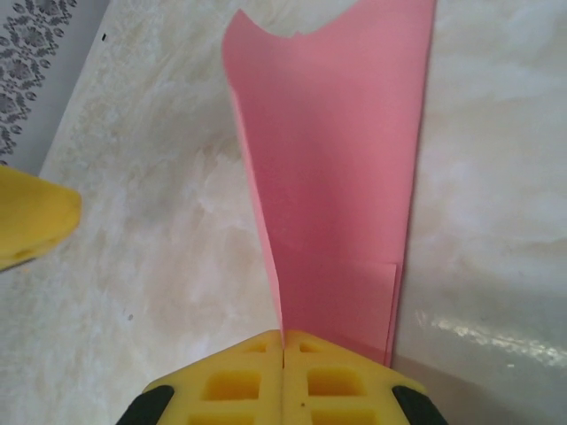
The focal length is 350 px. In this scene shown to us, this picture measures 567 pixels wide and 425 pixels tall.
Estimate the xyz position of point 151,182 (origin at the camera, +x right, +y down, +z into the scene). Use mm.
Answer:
(-85, -22, 225)

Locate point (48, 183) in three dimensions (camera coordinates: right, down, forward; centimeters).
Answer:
(-9.2, -1.3, 13.5)

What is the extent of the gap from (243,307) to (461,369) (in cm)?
7.8

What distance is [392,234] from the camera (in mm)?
100

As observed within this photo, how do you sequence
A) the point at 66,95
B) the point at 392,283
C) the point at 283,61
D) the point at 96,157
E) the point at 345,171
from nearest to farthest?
1. the point at 392,283
2. the point at 345,171
3. the point at 283,61
4. the point at 96,157
5. the point at 66,95

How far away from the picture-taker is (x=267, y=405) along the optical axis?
5.7 centimetres

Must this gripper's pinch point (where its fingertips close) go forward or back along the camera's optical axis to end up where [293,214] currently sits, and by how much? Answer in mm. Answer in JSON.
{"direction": "forward", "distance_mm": 26}

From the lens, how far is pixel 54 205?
132mm

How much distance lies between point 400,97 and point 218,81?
0.13m

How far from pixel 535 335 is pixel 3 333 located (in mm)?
460

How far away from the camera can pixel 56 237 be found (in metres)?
0.13

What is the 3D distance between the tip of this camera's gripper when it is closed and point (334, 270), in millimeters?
27

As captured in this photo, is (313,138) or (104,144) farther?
(104,144)

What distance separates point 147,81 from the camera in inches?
11.69

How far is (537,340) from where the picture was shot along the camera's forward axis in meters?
0.07

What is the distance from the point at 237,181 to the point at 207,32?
5.54 inches

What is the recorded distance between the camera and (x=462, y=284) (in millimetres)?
85

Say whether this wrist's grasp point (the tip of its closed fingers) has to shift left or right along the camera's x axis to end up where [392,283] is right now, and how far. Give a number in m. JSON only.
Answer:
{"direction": "right", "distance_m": 0.029}

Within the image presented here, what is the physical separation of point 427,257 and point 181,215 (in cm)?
13.3

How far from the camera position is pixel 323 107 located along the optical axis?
13.0 cm

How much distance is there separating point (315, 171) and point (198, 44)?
6.93 inches

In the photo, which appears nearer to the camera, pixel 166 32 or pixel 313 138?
pixel 313 138

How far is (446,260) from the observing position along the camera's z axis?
0.293 ft

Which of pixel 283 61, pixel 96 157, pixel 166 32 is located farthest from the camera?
pixel 96 157

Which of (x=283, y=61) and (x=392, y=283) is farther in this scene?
(x=283, y=61)

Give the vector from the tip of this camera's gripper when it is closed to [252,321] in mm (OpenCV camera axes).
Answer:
(-12, 4, 35)

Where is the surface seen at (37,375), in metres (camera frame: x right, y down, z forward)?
(-0.183, 0.119, 0.256)
